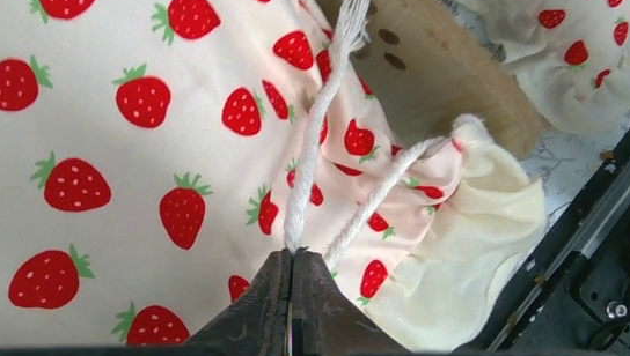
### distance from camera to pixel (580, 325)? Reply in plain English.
Its depth is about 0.391 metres.

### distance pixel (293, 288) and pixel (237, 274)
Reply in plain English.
Best guess: 0.054 metres.

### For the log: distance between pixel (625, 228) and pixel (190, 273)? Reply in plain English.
roughly 0.381 metres

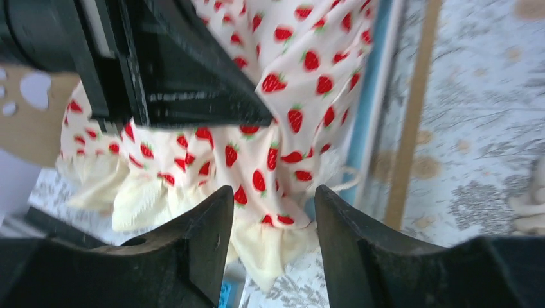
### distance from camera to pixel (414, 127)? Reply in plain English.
Its depth is about 0.355 metres.

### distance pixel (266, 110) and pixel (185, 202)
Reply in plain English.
Best guess: 0.154 metres.

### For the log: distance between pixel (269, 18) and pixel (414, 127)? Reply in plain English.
roughly 0.232 metres

